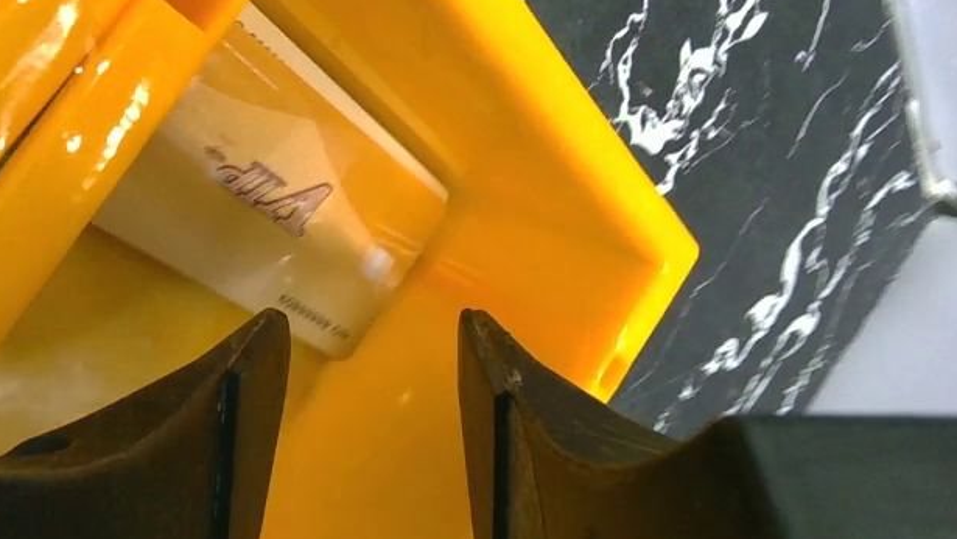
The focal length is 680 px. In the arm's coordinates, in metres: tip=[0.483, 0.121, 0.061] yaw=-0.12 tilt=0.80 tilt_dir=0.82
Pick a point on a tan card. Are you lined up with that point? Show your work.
Tan card: at (273, 198)
Spot straight below the gripper: (308, 285)
Error right in the image ≈ -0.010 m
Error up in the image ≈ 0.024 m
Image right, in the arm's axes = (cos(yaw), sin(yaw)) = (cos(-0.12), sin(-0.12)) = (0.993, -0.120)
Image up, in the arm's axes = (-sin(yaw), cos(yaw)) = (0.120, 0.993)
Move = error right × image right + error up × image up = -0.010 × (0.993, -0.120) + 0.024 × (0.120, 0.993) = (-0.007, 0.025) m
Goal = tip + move = (0.483, 0.121) + (-0.007, 0.025) = (0.476, 0.146) m
Length of the move = √((-0.007)² + 0.025²) = 0.026 m
Lined up (within 0.02 m)? 0.026 ≥ 0.02, so no
